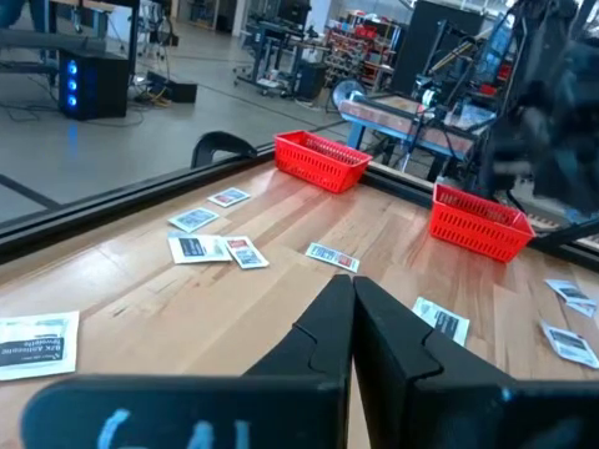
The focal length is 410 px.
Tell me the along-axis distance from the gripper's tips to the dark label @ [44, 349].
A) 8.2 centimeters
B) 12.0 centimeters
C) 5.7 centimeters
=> B
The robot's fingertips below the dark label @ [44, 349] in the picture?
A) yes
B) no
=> B
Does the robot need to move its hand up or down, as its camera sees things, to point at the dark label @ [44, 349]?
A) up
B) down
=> B
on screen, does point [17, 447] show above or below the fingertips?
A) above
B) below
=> B
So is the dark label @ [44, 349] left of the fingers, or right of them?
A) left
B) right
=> A
